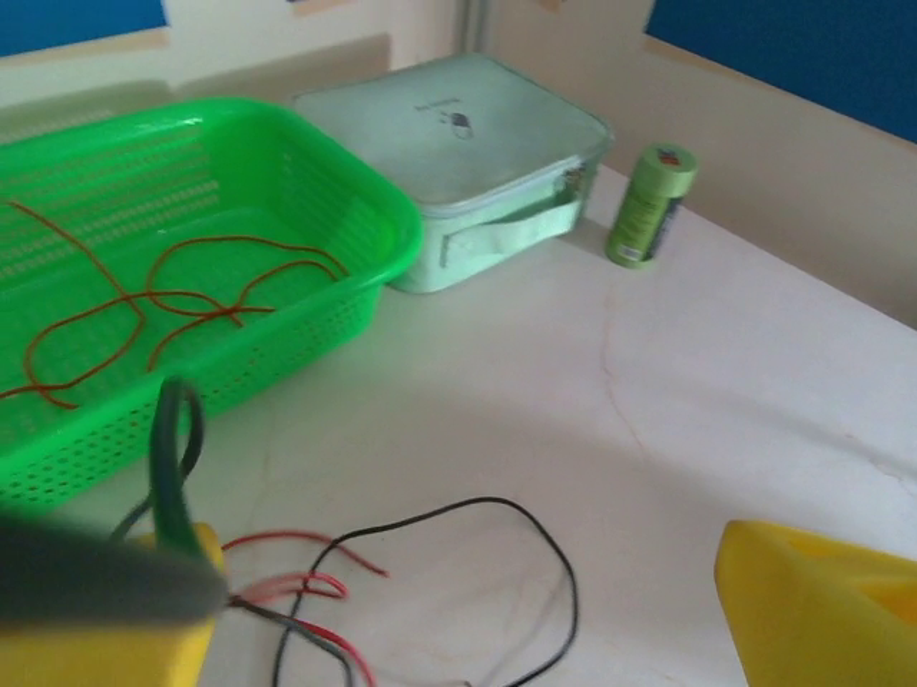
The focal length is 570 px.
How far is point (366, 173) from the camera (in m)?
0.427
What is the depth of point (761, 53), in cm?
55.6
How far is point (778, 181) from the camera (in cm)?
60.2
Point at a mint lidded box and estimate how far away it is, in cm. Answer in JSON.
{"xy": [459, 143], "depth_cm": 49.4}
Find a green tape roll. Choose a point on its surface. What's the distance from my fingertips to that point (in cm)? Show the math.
Where the fingertips would meet: at (468, 552), depth ~ 9.4 cm
Green tape roll: at (652, 201), depth ~ 48.5 cm
Forward = object depth - fingertip depth = 48.5 - 9.4 = 39.1 cm
Right of the fingertips ~ 16.5 cm
Down from the fingertips ~ -15.7 cm
Total distance = sqrt(forward**2 + right**2 + down**2) = sqrt(39.1**2 + 16.5**2 + (-15.7)**2) = 45.2 cm
